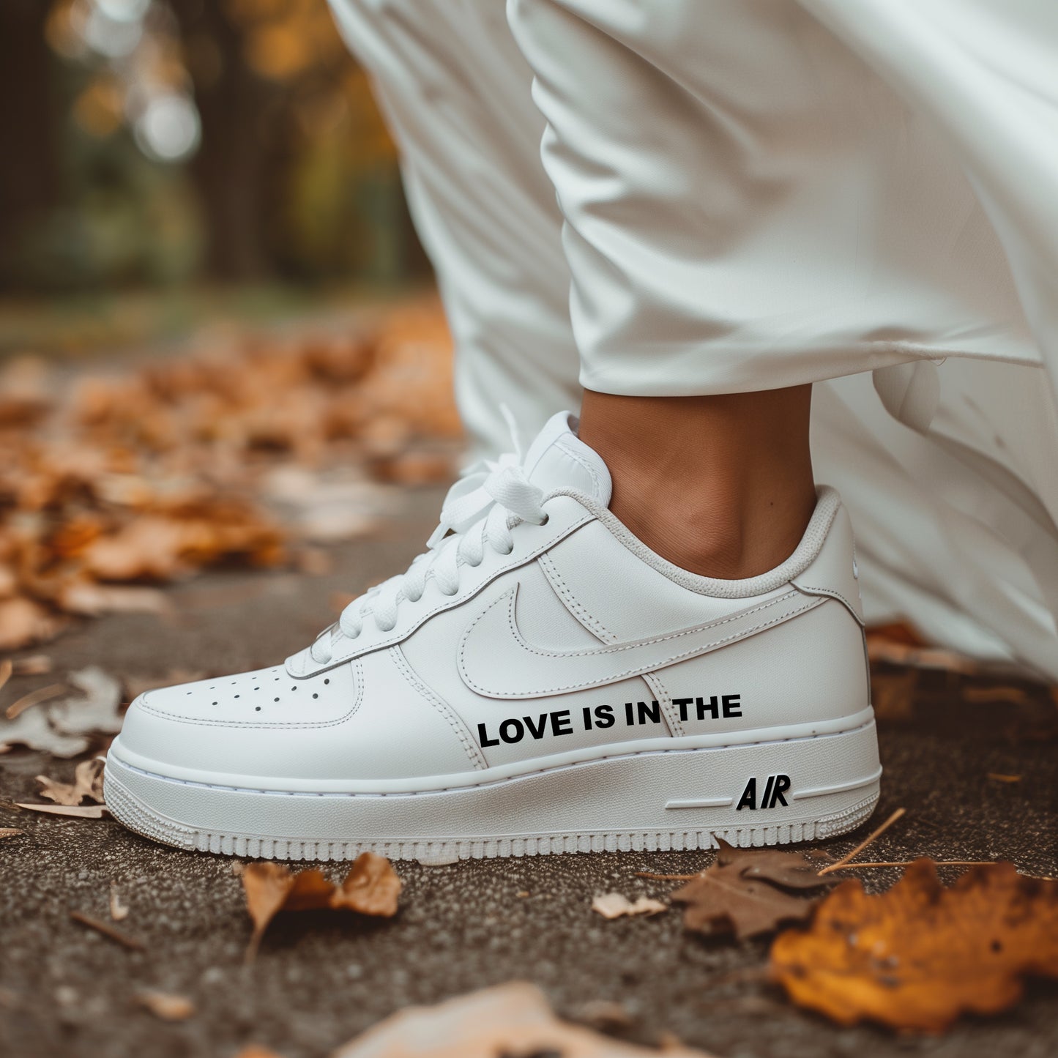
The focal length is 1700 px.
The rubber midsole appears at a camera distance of 0.61 m.
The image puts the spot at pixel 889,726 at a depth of 0.75 m.
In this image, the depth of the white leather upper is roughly 0.61 m.
